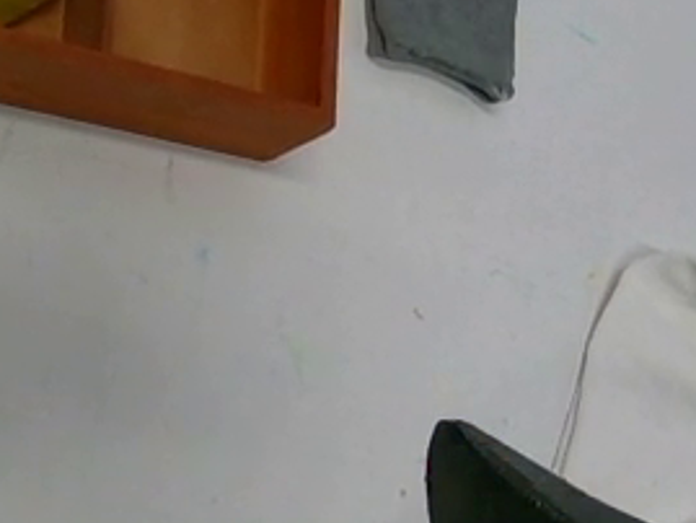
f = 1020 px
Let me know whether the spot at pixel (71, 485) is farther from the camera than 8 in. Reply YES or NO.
YES.

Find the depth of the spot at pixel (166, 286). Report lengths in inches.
Somewhere near 14.8 in.

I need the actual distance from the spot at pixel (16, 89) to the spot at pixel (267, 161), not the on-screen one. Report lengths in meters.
~0.110 m

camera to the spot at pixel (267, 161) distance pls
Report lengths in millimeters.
Its depth is about 410 mm.

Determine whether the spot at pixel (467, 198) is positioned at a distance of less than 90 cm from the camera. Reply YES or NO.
YES.

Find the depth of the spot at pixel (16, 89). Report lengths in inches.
Roughly 13.3 in from the viewpoint.

